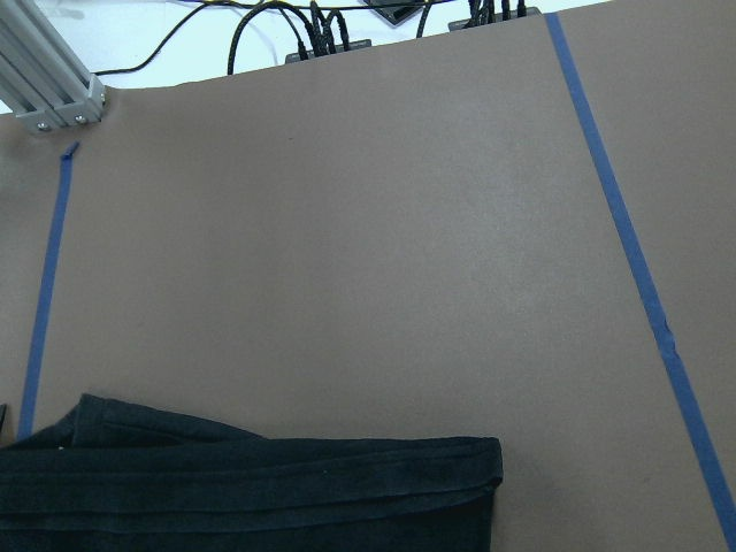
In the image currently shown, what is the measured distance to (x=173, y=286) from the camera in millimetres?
368

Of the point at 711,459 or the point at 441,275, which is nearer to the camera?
the point at 711,459

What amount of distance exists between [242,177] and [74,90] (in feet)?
0.487

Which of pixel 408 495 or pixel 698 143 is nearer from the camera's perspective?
pixel 408 495

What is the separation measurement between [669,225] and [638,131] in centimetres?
7.6

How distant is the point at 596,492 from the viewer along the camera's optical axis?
280mm

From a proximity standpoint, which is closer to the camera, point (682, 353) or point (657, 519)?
point (657, 519)

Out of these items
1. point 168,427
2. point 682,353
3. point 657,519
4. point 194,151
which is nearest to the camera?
point 657,519

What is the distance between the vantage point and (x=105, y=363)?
13.83 inches

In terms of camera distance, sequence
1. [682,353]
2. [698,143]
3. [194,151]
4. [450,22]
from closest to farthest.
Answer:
[682,353] < [698,143] < [194,151] < [450,22]

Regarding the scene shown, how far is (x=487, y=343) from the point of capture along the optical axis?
0.322 metres

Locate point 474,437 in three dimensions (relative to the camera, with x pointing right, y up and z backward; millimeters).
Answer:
(59, -92, -300)

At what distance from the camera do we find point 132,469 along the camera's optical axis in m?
0.313

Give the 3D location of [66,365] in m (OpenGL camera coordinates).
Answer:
(-0.203, -0.061, -0.355)

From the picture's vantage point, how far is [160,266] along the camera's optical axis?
1.237 feet

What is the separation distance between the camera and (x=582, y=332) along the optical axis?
316 millimetres

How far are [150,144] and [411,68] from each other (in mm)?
217

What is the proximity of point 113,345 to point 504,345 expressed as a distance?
25.5 centimetres

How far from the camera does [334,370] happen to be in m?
0.328

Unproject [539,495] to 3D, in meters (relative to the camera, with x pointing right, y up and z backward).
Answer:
(0.091, -0.118, -0.283)

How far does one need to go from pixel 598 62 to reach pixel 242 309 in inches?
12.57

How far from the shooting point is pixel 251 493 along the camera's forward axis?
0.299 meters

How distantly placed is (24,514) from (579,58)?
1.581ft
